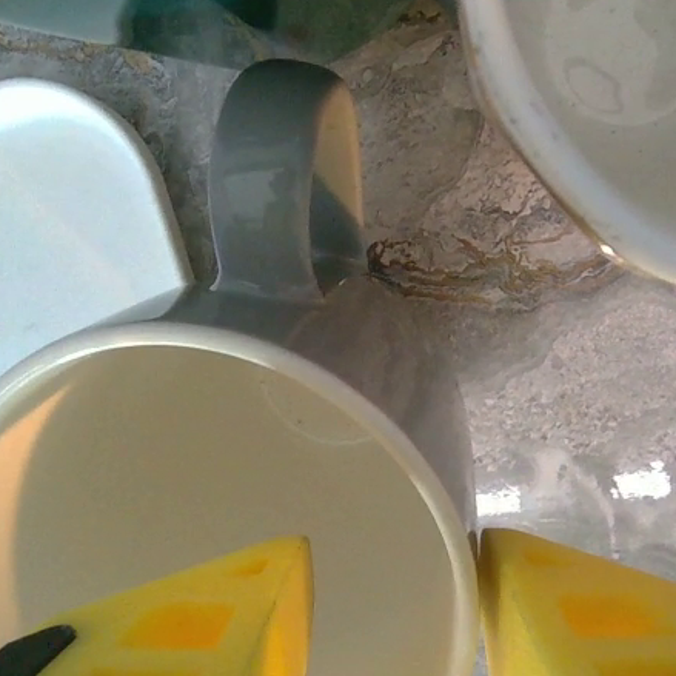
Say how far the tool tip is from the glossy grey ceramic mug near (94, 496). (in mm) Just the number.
61
